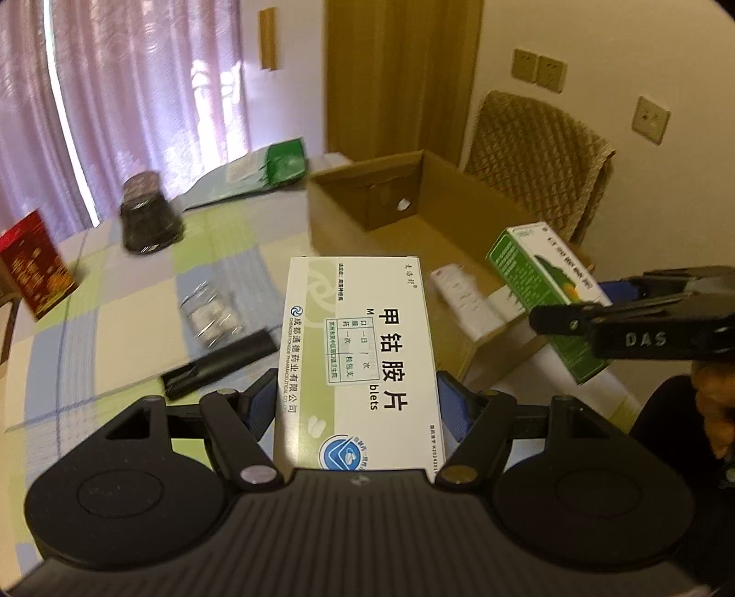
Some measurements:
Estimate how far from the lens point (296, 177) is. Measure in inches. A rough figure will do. About 26 in.
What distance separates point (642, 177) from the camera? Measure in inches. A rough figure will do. About 22 in.
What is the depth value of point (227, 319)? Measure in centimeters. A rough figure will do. About 42 cm.
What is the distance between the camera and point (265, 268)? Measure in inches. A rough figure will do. About 20 in.
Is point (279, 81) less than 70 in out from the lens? Yes.
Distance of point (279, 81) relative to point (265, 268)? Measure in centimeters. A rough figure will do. About 77 cm.
